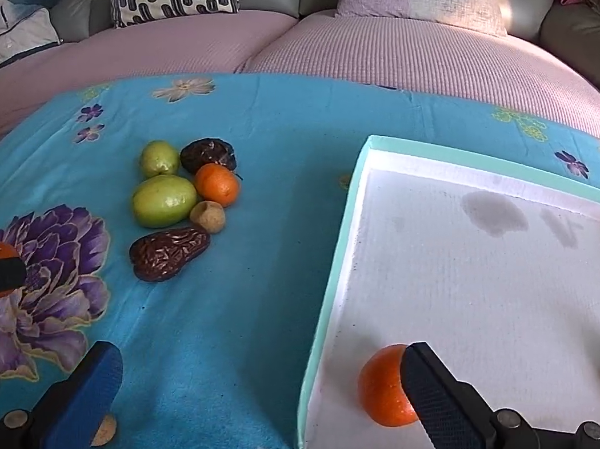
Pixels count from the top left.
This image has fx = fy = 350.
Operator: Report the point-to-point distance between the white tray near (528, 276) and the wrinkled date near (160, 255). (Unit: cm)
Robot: about 24.9 centimetres
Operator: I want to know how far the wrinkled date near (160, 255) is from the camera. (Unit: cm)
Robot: about 21.4 centimetres
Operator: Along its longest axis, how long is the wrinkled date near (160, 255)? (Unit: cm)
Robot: about 5.4 centimetres
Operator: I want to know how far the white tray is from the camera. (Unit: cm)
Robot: about 18.9 centimetres
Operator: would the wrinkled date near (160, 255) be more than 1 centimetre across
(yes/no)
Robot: yes
